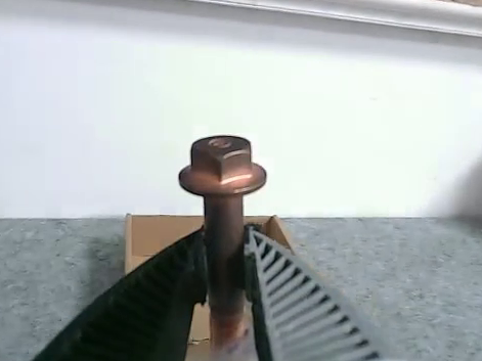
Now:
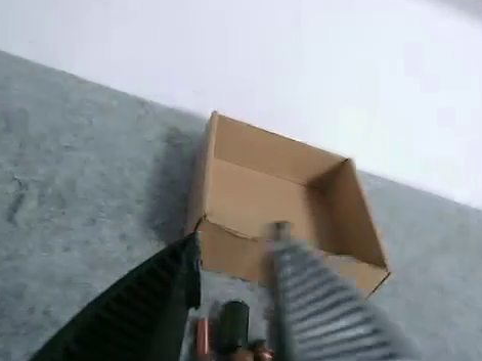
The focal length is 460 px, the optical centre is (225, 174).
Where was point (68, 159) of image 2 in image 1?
out of view
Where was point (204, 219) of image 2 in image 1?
hidden
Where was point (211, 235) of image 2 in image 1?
hidden
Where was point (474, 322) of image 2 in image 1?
[438, 341]
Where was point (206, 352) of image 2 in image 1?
out of view
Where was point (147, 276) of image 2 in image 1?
on the gripper
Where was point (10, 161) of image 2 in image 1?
out of view
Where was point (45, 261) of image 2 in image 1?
out of view
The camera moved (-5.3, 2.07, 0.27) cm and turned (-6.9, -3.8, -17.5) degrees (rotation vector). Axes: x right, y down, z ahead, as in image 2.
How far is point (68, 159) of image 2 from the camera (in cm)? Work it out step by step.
Match in image 1: out of view, so can't triangulate
Depth by eye ≈ 38.7 cm
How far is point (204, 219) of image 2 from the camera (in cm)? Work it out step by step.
Match in image 1: hidden, so can't triangulate
Depth by eye ≈ 31.8 cm
